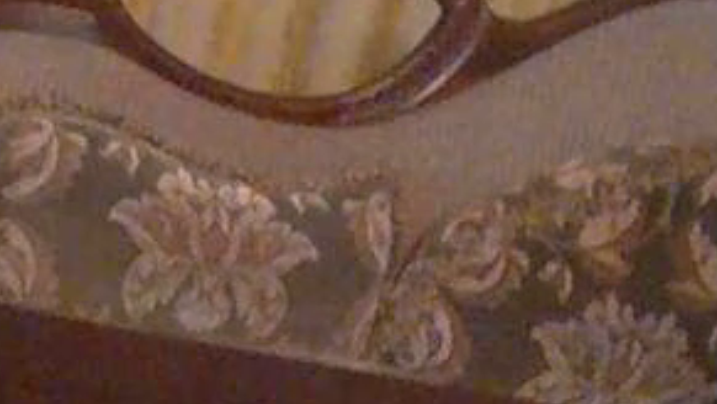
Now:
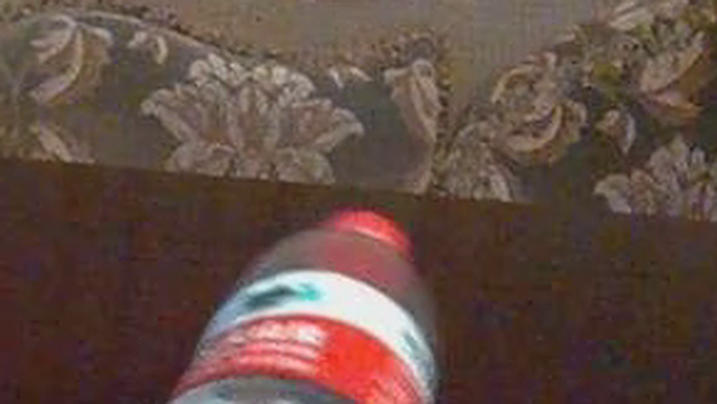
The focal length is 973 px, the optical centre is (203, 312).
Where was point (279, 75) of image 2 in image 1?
[243, 195]
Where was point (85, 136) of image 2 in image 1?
[50, 236]
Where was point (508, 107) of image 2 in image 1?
[456, 248]
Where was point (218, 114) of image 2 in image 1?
[180, 228]
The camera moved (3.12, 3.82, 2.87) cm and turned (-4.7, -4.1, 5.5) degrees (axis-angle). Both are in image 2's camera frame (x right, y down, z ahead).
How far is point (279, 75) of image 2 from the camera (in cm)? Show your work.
Same point in image 1: (243, 195)
Lens distortion: small
With the camera's turn undone = (243, 195) rotated by (4.7, 4.1, -5.5) degrees = (298, 106)
Disparity in y = 106 - 75 = 31 px
Pixels from centre = 106 - 312 = -206 px
Depth = (focal length × move down - pixels from centre × move ahead) / disparity = (973 × 3.82 - (-206) × 2.87) / 31 = (3716.86 - (-591.22)) / 31 = 4308.08 / 31 = 139.0 cm
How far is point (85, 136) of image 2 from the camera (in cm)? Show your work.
Same point in image 1: (50, 236)
Lens distortion: small
With the camera's turn undone = (50, 236) rotated by (4.7, 4.1, -5.5) degrees = (109, 168)
Disparity in y = 168 - 136 = 32 px
Pixels from centre = 168 - 312 = -144 px
Depth = (focal length × move down - pixels from centre × move ahead) / disparity = (973 × 3.82 - (-144) × 2.87) / 32 = (3716.86 - (-413.28)) / 32 = 4130.14 / 32 = 129.1 cm
